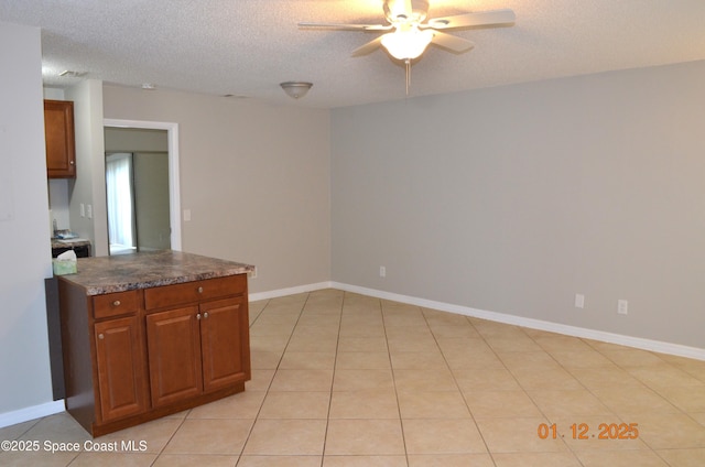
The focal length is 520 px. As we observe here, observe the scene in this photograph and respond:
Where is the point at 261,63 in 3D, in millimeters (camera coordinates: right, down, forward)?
(-673, -1261, 3873)

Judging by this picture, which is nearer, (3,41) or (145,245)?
(3,41)

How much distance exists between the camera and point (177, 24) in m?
2.93

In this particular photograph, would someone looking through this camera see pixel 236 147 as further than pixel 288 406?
Yes

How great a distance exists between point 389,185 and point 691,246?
3004mm

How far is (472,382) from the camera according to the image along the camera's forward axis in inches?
142

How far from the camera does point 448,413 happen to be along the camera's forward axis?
3137mm

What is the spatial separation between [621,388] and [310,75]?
3.28m

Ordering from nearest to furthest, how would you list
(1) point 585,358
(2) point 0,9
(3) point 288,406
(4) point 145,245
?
(2) point 0,9 < (3) point 288,406 < (1) point 585,358 < (4) point 145,245

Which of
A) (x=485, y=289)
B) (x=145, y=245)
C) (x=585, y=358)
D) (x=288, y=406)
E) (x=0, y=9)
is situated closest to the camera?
(x=0, y=9)

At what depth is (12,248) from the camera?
117 inches

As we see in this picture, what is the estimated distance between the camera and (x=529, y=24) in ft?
9.73

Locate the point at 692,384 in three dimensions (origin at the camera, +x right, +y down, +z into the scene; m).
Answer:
(2.30, 1.03, 3.54)

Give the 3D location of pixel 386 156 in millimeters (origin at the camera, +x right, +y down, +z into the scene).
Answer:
(383, -873, 5965)

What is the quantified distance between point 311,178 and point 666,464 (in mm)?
4720

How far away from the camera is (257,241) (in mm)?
5988

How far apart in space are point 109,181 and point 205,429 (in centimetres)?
537

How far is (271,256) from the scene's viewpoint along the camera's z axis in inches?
241

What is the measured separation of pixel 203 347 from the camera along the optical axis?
315 centimetres

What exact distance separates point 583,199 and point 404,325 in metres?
1.96

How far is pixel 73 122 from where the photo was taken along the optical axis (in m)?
4.71

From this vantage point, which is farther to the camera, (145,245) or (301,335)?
(145,245)

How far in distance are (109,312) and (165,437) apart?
0.75m
